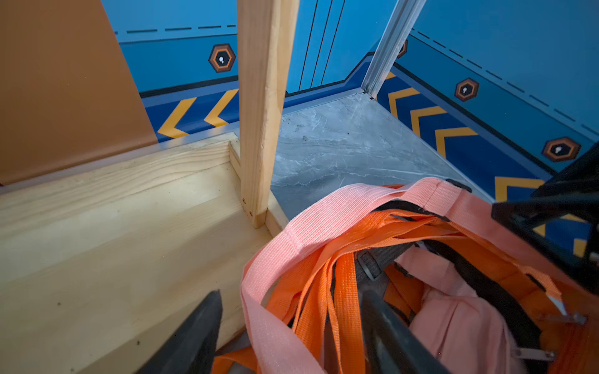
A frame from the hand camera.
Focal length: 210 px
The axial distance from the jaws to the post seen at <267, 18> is 7.5 centimetres.
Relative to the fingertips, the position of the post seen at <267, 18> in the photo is higher.
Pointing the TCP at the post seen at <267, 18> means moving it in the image up.
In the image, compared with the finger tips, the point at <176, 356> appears lower.
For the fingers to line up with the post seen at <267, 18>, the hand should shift 1.4 centimetres left.
